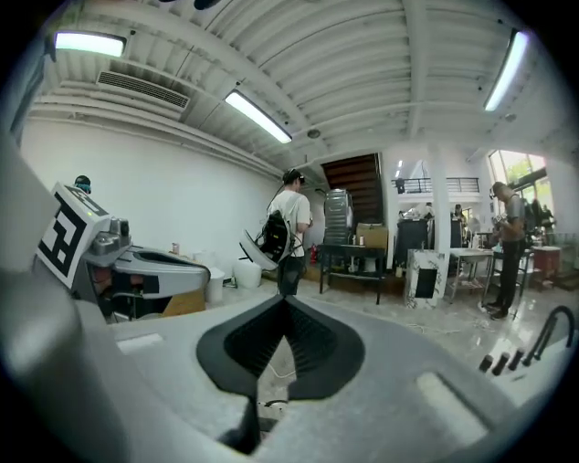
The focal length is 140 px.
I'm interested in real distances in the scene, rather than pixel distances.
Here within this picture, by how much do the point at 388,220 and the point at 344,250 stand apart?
1107mm

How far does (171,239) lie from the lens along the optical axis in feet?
5.536

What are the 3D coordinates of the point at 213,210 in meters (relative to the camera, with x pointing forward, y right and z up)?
(2.246, -1.348, 0.369)

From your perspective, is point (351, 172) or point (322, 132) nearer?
point (322, 132)

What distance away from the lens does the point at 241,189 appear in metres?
2.731

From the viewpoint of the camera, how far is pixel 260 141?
238.6 centimetres

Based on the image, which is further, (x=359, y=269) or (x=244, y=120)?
(x=359, y=269)

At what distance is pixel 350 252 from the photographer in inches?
79.37

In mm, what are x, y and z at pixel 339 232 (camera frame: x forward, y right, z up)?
(2752, 1022, -21)

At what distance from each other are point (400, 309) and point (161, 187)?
3792 mm

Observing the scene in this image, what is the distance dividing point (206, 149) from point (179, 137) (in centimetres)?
50.6

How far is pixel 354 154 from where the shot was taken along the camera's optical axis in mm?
2400

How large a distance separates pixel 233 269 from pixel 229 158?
85.49 inches

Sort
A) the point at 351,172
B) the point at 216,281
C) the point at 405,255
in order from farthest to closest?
the point at 351,172, the point at 405,255, the point at 216,281

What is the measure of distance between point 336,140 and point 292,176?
1.867 m

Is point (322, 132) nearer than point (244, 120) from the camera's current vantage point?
No

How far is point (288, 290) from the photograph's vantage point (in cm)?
121.0

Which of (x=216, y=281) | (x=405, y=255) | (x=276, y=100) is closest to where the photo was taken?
(x=276, y=100)

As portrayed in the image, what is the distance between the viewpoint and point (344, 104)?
1.448m

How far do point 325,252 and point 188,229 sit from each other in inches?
88.10

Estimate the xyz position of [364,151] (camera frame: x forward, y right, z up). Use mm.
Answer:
(2223, 1439, 1521)

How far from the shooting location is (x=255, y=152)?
2.604 metres

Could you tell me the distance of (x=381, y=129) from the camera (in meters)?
1.809
